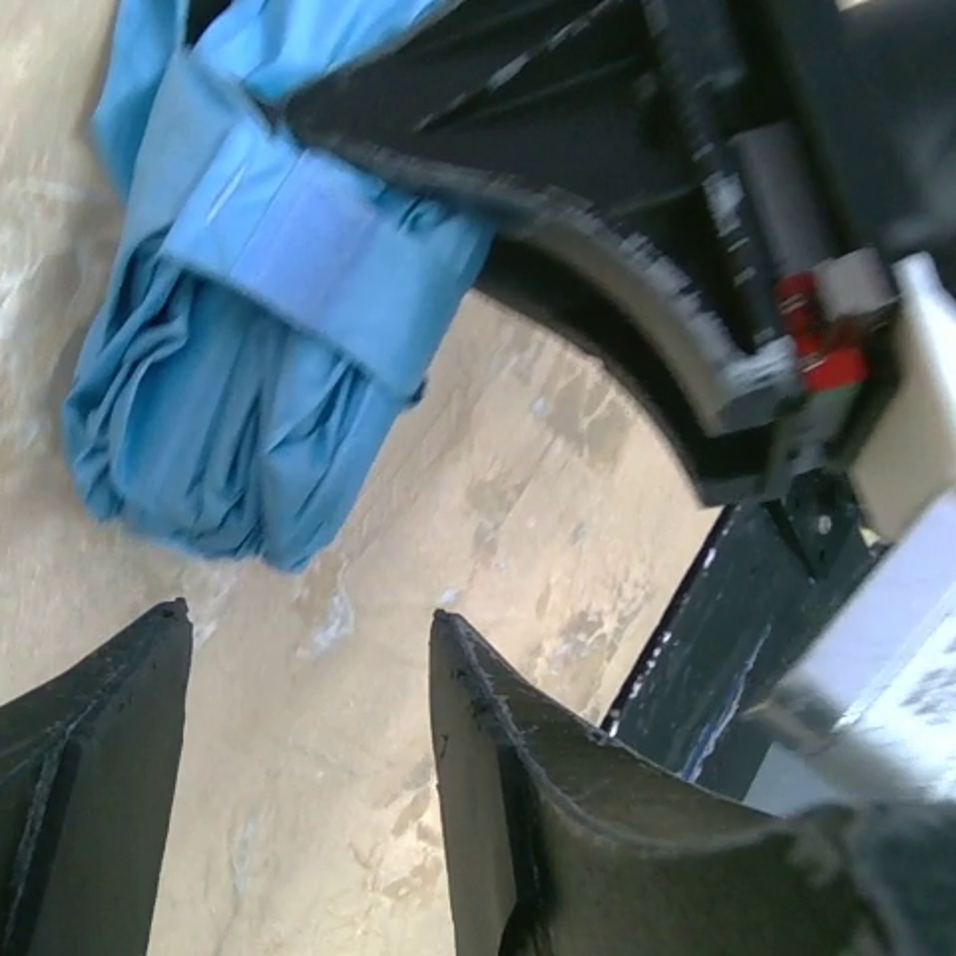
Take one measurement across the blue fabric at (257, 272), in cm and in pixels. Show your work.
Actual span ≈ 7.0 cm
Edges: (119, 258), (461, 295)
Apparent span = √((461 − 119)² + (295 − 258)²) = 344 px
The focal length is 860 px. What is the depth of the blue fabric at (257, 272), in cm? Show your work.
Distance = focal length × actual span ÷ apparent span = 860 × 7.0 ÷ 344 = 17.5 cm
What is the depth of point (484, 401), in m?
0.29
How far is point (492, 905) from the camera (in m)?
0.08
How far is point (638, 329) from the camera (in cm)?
18.0
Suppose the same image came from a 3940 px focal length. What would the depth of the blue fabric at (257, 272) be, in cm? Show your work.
Distance = focal length × actual span ÷ apparent span = 3940 × 7.0 ÷ 344 = 80.2 cm
